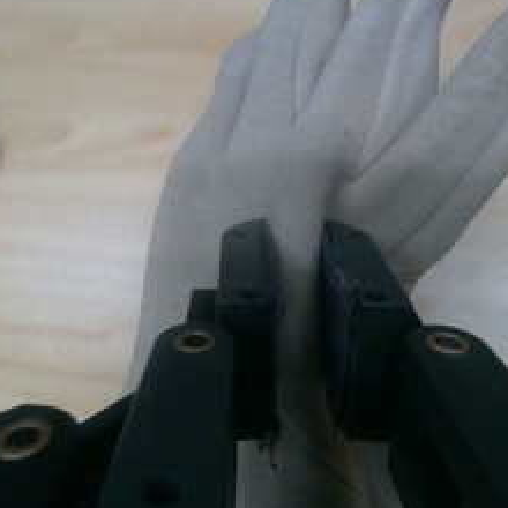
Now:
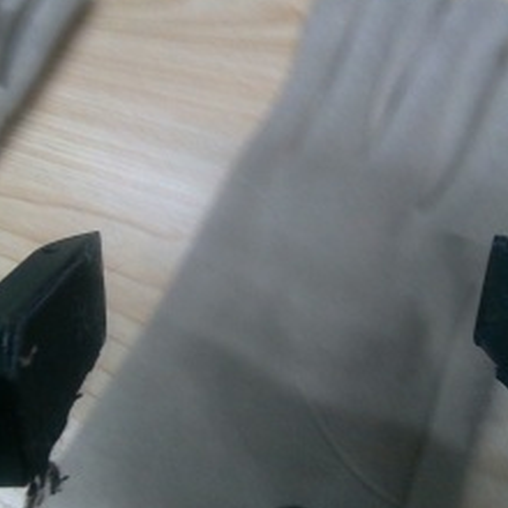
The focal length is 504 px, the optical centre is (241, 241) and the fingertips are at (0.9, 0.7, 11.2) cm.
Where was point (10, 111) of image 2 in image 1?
out of view
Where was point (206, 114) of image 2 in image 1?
[111, 226]
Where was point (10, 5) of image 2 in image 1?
out of view
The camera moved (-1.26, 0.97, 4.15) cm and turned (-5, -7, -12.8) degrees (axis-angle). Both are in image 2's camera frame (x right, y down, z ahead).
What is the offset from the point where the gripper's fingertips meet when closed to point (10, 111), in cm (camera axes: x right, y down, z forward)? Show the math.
Match in image 1: out of view, so can't triangulate
Depth by eye ≈ 17.4 cm
Right of the camera = (x - centre x) · depth / focal length = (10 - 241) · 17.4 / 504 = -8.0 cm
Down from the camera = (y - centre y) · depth / focal length = (111 - 241) · 17.4 / 504 = -4.5 cm
Offset = (right, down, depth) - fingertips = (-8.0, -4.5, 17.4) - (0.9, 0.7, 11.2) = (-8.9, -5.2, 6.2) cm
If I closed now, would that point be between the fingertips? no
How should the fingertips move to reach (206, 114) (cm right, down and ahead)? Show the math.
Match in image 1: (111, 226)
Lens distortion: small
Without the rotation = (111, 226) rotated by (5, 7, 12.8) degrees = (185, 162)
Parallax in y = 162 - 114 = 48 px
Pixels from centre = 162 - 241 = -79 px
Depth = (focal length · move down - pixels from centre · move ahead) / parallax = (504 · 0.97 - (-79) · 4.15) / 48 = (488.88 - (-327.85)) / 48 = 816.73 / 48 = 17.0 cm
Right of the camera = (x - centre x) · depth / focal length = (206 - 241) · 17.0 / 504 = -1.2 cm
Down from the camera = (y - centre y) · depth / focal length = (114 - 241) · 17.0 / 504 = -4.3 cm
Offset = (right, down, depth) - fingertips = (-1.2, -4.3, 17.0) - (0.9, 0.7, 11.2) = (-2.1, -5.0, 5.8) cm
If I closed now, would that point be between the fingertips? no
